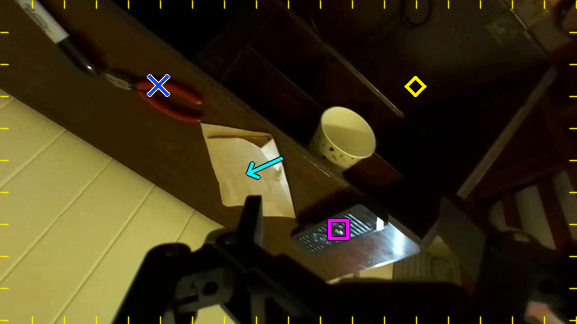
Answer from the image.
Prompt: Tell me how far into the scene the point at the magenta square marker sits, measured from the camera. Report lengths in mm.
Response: about 473 mm

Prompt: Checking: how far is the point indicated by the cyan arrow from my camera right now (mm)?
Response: about 473 mm

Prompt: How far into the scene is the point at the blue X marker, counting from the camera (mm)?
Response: about 394 mm

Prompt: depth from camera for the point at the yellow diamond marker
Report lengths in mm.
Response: about 596 mm

